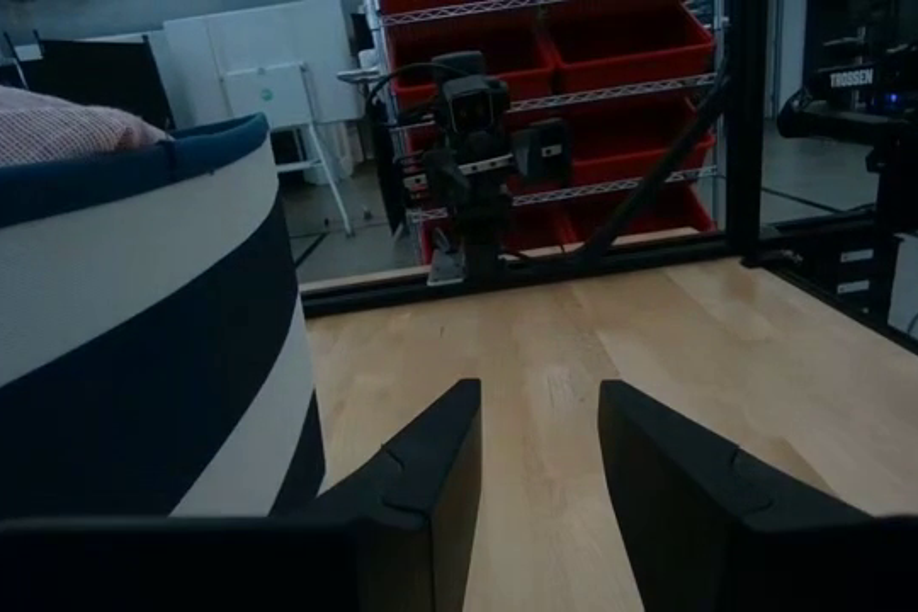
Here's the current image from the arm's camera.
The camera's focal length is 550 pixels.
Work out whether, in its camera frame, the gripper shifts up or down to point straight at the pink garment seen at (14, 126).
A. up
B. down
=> A
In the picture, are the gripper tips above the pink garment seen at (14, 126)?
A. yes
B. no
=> B
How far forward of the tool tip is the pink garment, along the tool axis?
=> 20 mm
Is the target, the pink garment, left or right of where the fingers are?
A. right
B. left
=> B
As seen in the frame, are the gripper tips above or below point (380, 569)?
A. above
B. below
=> A
